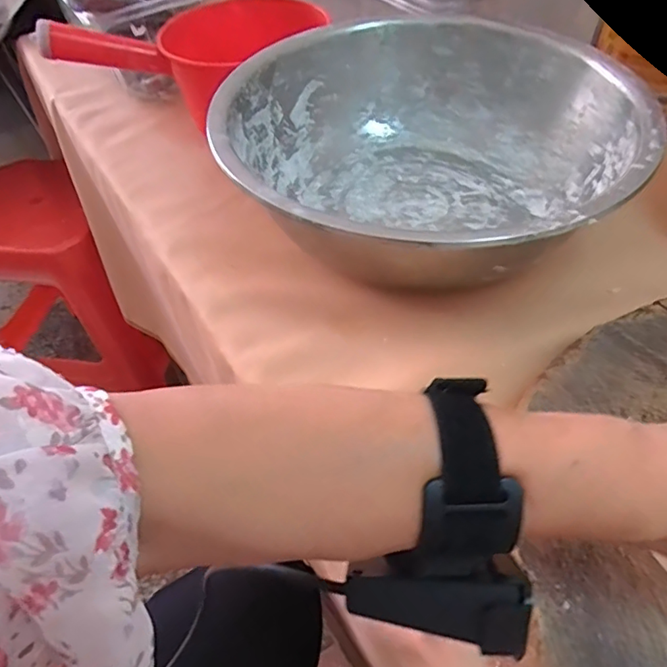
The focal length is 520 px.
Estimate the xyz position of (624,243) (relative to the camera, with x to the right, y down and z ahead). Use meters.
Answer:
(0.241, -0.074, 0.434)

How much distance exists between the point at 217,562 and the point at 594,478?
13.9 cm

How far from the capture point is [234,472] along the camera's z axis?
0.562 ft

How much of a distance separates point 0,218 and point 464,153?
2.560ft

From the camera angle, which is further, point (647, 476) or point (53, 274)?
point (53, 274)

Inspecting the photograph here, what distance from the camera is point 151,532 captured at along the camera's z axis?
0.175m

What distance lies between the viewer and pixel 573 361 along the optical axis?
32.7cm

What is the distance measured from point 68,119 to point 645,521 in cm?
71.5

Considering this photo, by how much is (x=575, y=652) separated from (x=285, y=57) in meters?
0.509

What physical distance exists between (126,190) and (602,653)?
1.781ft

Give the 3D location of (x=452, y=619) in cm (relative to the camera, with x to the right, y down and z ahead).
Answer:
(4.8, 11.5, 21.0)

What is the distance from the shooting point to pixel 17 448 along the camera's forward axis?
13.8cm

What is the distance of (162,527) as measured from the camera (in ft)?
0.570

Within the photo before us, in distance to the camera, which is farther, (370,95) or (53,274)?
(53,274)

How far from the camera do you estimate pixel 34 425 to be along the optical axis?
5.75 inches

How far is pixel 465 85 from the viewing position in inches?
21.72

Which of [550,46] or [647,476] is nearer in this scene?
[647,476]

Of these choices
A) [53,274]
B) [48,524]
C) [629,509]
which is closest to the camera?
[48,524]

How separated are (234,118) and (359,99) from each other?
178 millimetres

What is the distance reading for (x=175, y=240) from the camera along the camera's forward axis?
1.600 feet

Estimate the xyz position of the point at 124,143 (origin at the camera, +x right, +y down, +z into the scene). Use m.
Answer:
(-0.245, -0.222, 0.617)

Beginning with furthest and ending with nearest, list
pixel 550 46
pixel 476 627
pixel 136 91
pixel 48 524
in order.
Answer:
pixel 136 91, pixel 550 46, pixel 476 627, pixel 48 524

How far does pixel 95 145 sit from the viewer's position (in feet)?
1.916
